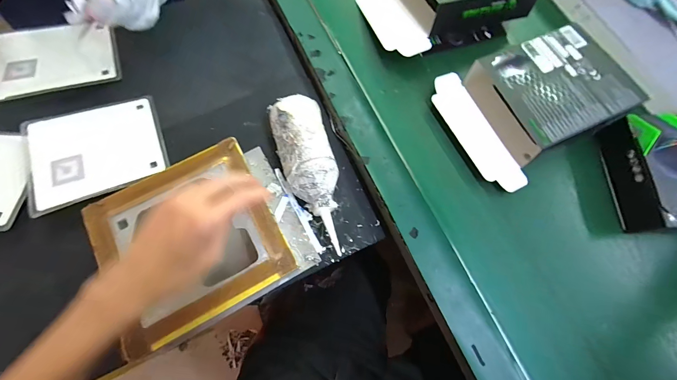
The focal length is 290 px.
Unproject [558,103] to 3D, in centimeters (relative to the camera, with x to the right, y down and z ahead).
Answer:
(30.0, -11.8, 39.9)

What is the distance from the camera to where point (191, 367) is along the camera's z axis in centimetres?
96.9

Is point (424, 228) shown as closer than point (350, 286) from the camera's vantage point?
Yes

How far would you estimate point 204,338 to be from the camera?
1.010 meters

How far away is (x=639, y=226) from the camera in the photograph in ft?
1.241

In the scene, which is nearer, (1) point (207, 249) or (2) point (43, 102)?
(1) point (207, 249)

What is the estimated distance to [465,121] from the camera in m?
0.442

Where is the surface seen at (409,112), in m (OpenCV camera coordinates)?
(0.111, -0.121, 0.457)

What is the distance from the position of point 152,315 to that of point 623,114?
0.651 meters

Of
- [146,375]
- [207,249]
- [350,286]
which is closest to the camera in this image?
[207,249]

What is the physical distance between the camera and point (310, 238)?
1.376 feet

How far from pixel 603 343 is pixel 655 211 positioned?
176mm

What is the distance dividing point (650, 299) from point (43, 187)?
2.714ft

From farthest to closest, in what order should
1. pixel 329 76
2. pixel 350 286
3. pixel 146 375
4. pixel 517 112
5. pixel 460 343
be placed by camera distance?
1. pixel 146 375
2. pixel 350 286
3. pixel 329 76
4. pixel 517 112
5. pixel 460 343

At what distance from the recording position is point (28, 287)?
0.407m

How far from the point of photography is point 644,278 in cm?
40.6

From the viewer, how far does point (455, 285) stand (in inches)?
15.24

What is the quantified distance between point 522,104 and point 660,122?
18.1 centimetres

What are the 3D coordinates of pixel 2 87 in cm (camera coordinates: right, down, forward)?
(-47.7, -14.5, 41.5)

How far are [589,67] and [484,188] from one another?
0.725 ft

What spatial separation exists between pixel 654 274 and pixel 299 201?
51.9 centimetres

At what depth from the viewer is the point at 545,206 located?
421 mm

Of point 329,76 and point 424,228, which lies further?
point 329,76
